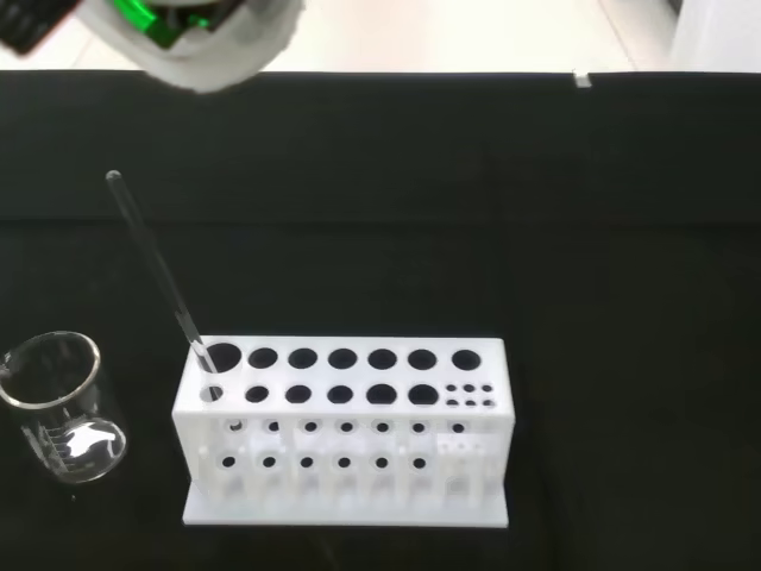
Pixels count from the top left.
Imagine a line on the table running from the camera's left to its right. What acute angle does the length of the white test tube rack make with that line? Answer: 1 degree
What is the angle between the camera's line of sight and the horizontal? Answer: 44 degrees
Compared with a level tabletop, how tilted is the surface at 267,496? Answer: 4 degrees
